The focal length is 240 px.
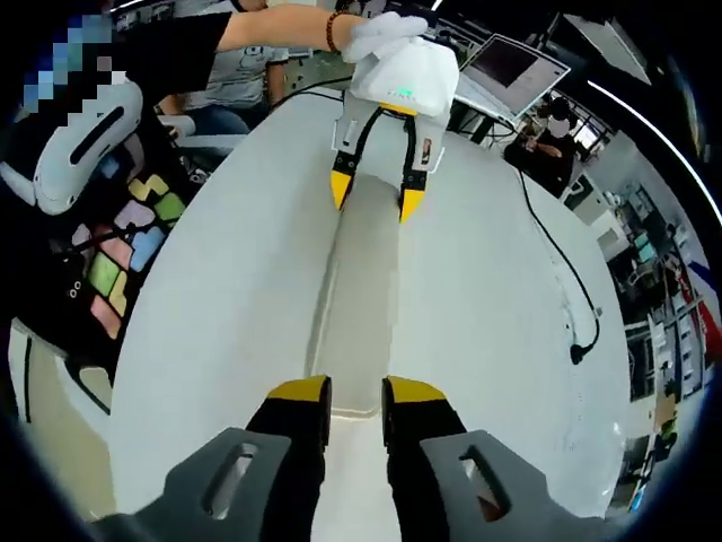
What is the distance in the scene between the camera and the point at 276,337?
181 millimetres

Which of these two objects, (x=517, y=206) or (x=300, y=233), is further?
(x=517, y=206)

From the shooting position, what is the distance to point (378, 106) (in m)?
0.17

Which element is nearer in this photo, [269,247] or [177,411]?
[177,411]

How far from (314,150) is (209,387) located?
0.32 metres

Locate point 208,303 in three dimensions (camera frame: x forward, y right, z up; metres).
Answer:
(0.176, -0.130, -0.029)

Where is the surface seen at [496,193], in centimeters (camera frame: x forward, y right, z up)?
(40.1, 27.8, 15.3)

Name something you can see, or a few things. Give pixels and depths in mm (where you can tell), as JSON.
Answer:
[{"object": "black cable", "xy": [577, 276]}, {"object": "case", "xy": [368, 329], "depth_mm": 171}]

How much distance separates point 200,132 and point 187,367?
68.5 cm

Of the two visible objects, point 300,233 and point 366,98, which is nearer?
point 366,98

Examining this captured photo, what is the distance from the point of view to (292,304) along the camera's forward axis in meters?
0.20

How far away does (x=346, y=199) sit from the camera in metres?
0.24

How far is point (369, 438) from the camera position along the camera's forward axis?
15.8 cm

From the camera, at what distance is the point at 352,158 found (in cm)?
20.9

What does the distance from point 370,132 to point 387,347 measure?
36.4 centimetres

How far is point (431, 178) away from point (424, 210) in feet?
0.28

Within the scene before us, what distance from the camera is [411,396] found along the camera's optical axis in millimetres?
83

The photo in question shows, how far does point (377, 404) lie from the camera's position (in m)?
0.14
